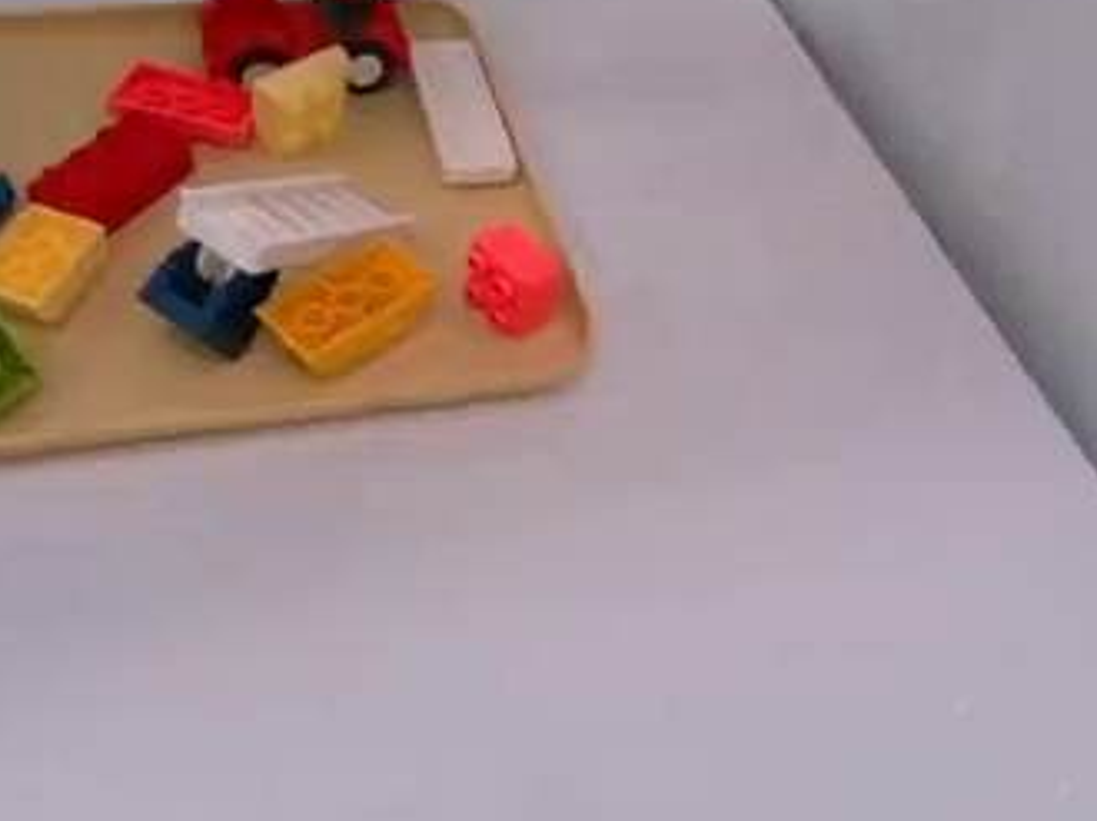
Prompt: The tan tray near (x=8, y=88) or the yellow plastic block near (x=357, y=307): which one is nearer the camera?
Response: The yellow plastic block.

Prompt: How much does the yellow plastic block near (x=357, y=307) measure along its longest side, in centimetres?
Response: Roughly 6.2 centimetres.

